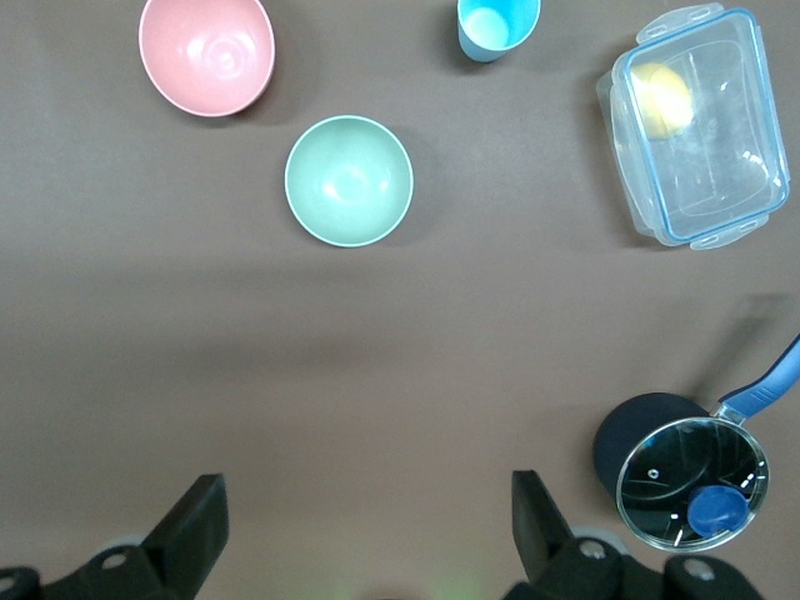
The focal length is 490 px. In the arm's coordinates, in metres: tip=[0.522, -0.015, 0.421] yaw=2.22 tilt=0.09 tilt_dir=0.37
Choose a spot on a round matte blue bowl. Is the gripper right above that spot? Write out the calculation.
Round matte blue bowl: at (348, 168)
Going straight down, the gripper lands at: (399, 279)
Gap right in the picture ≈ -0.055 m
Gap up in the picture ≈ 0.130 m
Picture right, in the arm's axes = (cos(yaw), sin(yaw)) = (cos(2.22), sin(2.22)) = (-0.605, 0.797)
Picture up, in the arm's axes = (-sin(yaw), cos(yaw)) = (-0.797, -0.605)
Move = gap right × picture right + gap up × picture up = -0.055 × (-0.605, 0.797) + 0.130 × (-0.797, -0.605) = (-0.070, -0.122) m
New position = tip + move = (0.522, -0.015) + (-0.070, -0.122) = (0.452, -0.137) m
Distance to move = √((-0.070)² + (-0.122)²) = 0.141 m
Lined up (within 0.02 m)? 0.141 ≥ 0.02, so no
